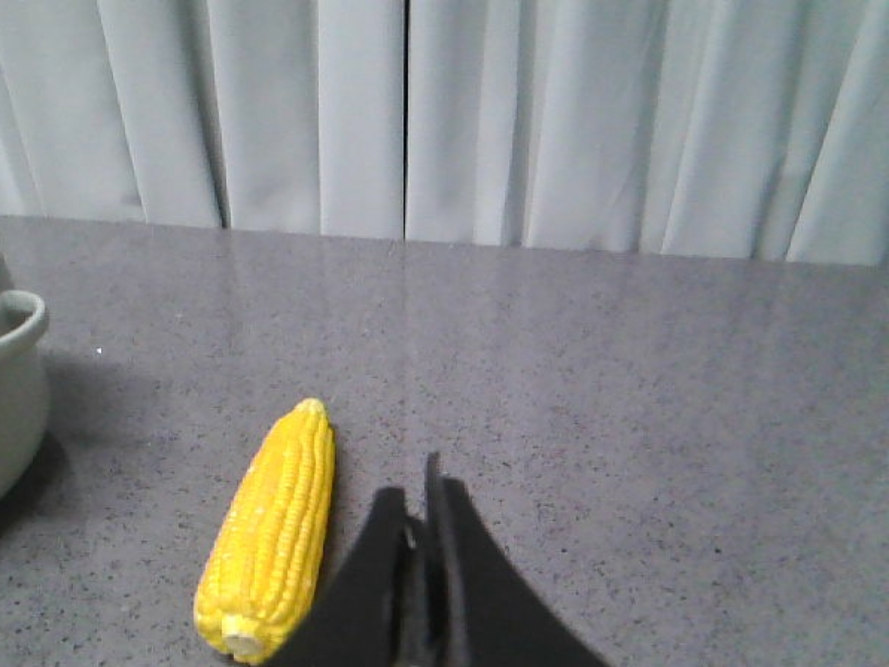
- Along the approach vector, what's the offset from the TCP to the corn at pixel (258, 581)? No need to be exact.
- About 17 cm.
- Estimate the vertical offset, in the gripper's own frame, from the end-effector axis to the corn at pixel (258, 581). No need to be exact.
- 14 cm down.
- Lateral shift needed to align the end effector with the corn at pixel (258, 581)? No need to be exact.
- 7 cm to the left.
